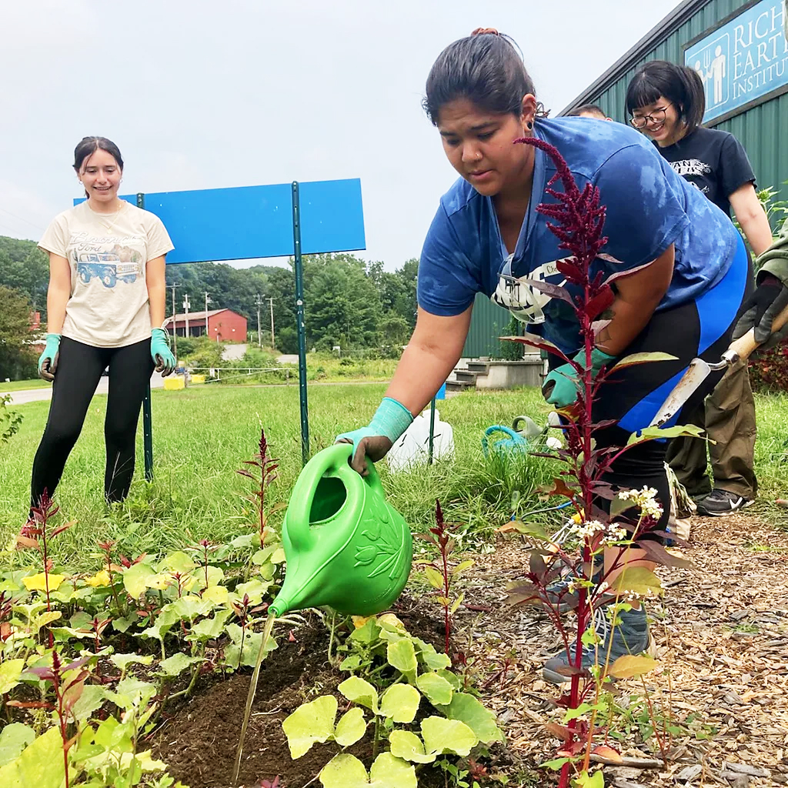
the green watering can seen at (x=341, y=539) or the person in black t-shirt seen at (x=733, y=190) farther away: person in black t-shirt
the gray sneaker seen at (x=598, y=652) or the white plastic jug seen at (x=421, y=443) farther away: white plastic jug
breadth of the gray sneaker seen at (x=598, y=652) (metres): 0.11
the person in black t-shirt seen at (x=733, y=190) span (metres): 1.30
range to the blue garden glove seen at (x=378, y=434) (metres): 2.11
